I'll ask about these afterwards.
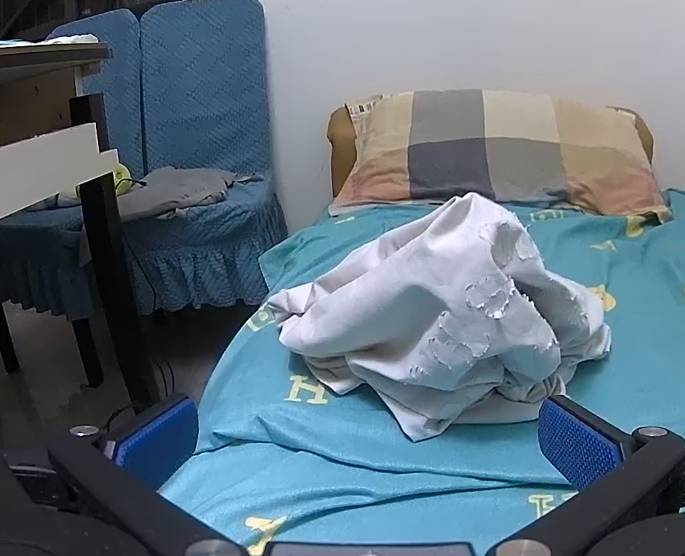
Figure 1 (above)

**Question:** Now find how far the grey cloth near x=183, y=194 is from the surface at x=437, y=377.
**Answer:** Just about 91 centimetres.

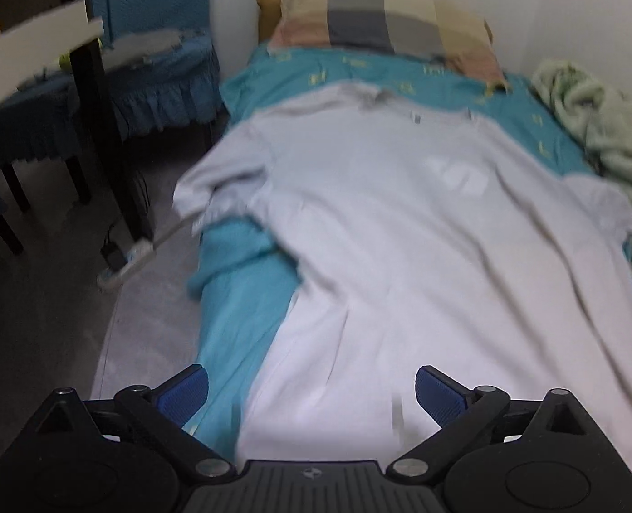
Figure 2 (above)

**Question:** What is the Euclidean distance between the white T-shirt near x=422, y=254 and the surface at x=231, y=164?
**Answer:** Estimated: 28 centimetres.

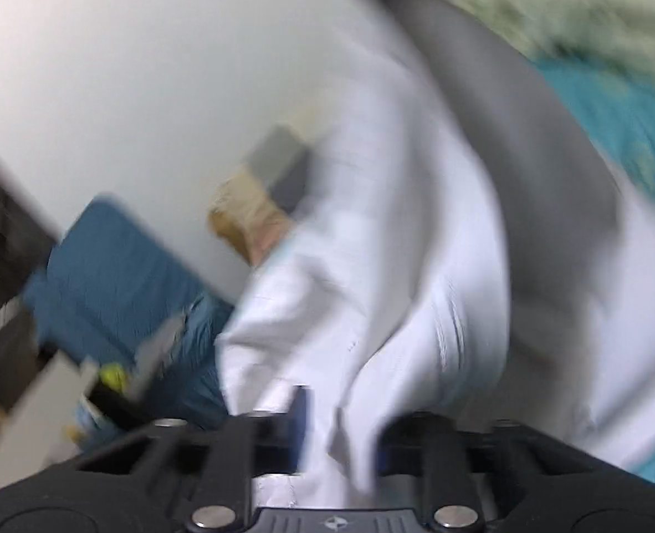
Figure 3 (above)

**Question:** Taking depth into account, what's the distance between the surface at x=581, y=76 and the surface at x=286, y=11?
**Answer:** I'd say 107 centimetres.

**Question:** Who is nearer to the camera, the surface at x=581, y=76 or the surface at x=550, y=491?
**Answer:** The surface at x=550, y=491 is closest.

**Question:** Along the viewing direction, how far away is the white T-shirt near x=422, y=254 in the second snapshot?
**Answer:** Depth: 30 centimetres.

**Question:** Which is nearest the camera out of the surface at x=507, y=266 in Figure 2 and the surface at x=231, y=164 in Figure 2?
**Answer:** The surface at x=507, y=266 in Figure 2 is closer.

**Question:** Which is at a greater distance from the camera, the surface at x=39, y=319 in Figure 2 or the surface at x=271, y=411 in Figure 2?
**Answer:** The surface at x=39, y=319 in Figure 2, I'd say.

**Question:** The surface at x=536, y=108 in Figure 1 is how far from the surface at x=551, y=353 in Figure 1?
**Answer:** About 97 centimetres, straight-line.

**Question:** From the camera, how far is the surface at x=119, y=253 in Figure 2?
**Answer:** Somewhere near 73 centimetres.

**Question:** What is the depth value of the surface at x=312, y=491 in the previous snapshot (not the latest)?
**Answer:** About 5 centimetres from the camera.

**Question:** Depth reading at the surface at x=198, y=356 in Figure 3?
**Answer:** Looks like 101 centimetres.

